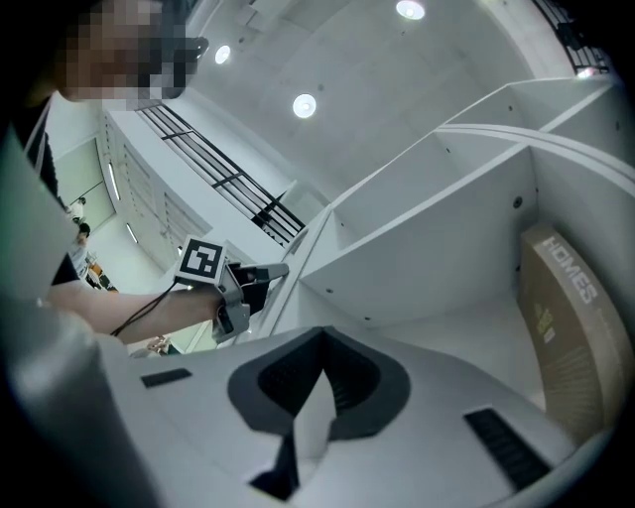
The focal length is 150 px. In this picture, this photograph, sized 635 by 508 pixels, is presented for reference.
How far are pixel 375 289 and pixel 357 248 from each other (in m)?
0.094

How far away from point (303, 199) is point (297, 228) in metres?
2.071

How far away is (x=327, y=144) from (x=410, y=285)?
489.5 centimetres

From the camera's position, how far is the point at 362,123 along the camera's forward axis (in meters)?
3.257

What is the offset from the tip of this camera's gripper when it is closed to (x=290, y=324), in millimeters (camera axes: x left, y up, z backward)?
(48, -70, -133)

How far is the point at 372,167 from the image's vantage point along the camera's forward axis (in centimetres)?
410.2

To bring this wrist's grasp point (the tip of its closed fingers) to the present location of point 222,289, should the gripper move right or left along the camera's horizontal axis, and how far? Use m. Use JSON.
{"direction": "left", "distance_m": 0.137}

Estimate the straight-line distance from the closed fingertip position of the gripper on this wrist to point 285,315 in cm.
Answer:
15.8

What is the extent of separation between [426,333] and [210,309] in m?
0.393

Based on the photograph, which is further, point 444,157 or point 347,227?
point 347,227

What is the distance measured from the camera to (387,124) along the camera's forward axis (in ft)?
10.211

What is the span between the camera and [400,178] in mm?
381

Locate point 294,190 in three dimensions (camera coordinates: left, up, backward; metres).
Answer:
(0.734, 1.661, -3.715)

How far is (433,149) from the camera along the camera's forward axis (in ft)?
0.976

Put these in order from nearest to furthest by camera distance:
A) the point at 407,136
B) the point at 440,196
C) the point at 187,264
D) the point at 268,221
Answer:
the point at 440,196
the point at 187,264
the point at 268,221
the point at 407,136

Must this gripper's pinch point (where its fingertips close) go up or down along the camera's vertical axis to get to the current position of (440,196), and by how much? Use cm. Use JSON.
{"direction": "up", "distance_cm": 11.4}

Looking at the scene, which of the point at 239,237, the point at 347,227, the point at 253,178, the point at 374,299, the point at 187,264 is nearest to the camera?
the point at 187,264

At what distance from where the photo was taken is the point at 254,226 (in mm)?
1898

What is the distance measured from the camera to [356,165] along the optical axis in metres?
4.172

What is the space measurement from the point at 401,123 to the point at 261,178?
153.41 inches

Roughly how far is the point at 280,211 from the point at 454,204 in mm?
2951

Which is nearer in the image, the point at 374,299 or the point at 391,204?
the point at 374,299

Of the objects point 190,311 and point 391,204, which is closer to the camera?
point 190,311

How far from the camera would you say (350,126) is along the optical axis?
337.8 cm

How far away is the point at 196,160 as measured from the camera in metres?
1.865

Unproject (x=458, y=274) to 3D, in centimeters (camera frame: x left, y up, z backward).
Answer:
(-20.4, -3.1, -17.7)

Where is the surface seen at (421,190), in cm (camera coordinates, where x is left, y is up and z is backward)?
(-29.6, 18.7, -38.3)
